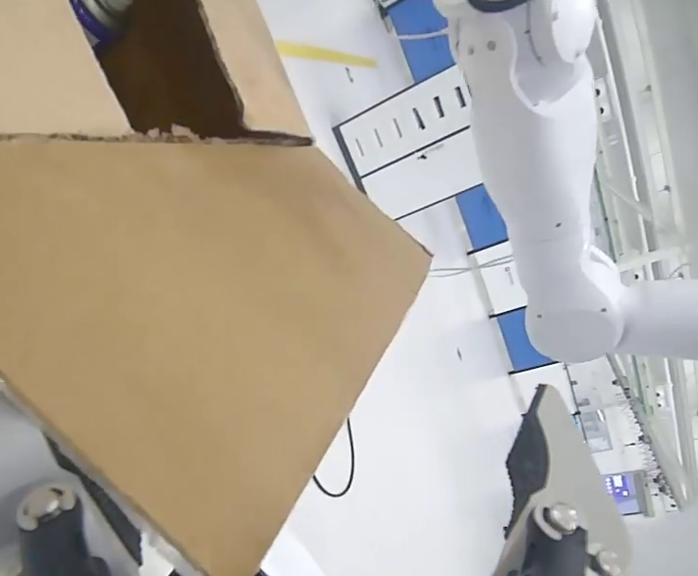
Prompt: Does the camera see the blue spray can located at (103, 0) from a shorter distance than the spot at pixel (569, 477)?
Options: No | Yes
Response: No

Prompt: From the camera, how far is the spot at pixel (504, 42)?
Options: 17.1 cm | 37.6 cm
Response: 37.6 cm

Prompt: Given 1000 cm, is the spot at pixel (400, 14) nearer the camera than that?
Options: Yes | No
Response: Yes

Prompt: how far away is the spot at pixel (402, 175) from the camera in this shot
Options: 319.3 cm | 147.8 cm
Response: 319.3 cm

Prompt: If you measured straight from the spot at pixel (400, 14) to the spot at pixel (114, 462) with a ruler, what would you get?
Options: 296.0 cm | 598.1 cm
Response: 598.1 cm

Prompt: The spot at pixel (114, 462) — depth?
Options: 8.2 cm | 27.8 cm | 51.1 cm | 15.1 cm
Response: 8.2 cm

